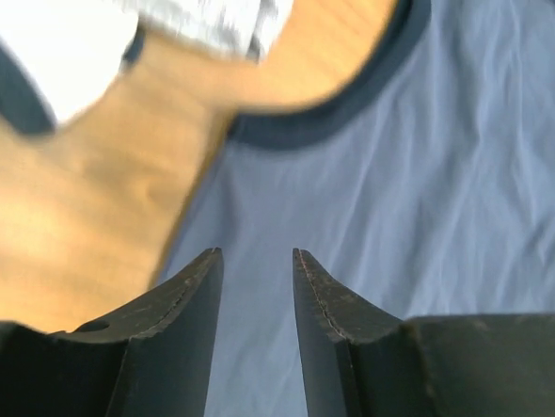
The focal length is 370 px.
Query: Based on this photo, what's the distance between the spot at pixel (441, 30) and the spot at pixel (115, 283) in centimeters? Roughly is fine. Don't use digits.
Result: twenty-eight centimetres
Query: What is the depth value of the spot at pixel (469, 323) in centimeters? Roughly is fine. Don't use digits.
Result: three centimetres
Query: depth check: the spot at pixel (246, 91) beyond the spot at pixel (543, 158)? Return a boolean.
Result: false
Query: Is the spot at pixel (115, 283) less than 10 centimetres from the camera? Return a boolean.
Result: false
